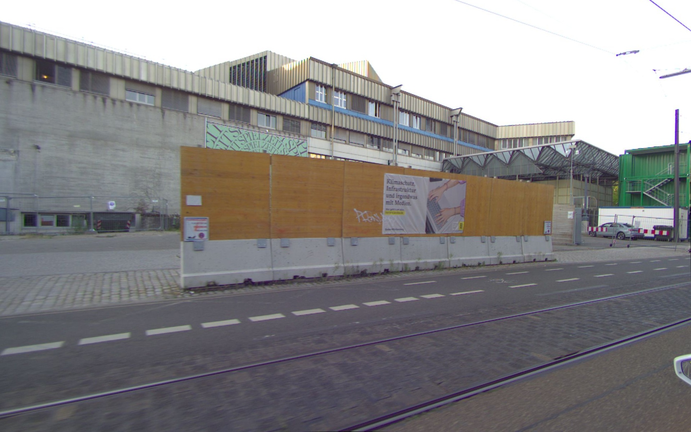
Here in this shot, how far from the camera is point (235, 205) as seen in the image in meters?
8.31

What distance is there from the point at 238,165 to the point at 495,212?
9.30m

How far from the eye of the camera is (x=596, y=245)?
70.3 feet

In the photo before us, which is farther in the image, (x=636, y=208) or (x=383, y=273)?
(x=636, y=208)

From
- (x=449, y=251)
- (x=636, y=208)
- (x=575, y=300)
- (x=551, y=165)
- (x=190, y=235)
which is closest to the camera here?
(x=575, y=300)

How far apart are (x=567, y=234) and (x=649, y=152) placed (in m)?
22.9

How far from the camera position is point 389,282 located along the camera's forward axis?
8564 mm

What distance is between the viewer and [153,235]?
17.8 meters

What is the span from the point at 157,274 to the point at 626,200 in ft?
148

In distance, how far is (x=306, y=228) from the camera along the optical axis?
9.20 metres

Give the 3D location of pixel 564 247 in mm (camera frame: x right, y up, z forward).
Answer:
(11854, -1505, 19453)

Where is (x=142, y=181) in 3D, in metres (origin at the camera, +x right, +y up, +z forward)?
(-14.51, 2.48, 24.99)

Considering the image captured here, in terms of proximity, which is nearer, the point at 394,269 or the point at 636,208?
the point at 394,269

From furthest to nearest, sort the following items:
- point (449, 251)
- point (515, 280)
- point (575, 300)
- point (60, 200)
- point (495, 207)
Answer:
point (60, 200), point (495, 207), point (449, 251), point (515, 280), point (575, 300)

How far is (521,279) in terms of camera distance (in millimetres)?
9105

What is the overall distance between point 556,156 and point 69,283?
43.9m

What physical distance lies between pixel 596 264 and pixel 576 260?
125 cm

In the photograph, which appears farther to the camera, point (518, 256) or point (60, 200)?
point (60, 200)

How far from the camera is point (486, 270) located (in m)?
10.7

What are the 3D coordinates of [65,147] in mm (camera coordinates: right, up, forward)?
(-17753, 4305, 22235)

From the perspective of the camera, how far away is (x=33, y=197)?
21336mm

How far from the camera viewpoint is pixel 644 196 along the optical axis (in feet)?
120

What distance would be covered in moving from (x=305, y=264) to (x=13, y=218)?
2197 centimetres
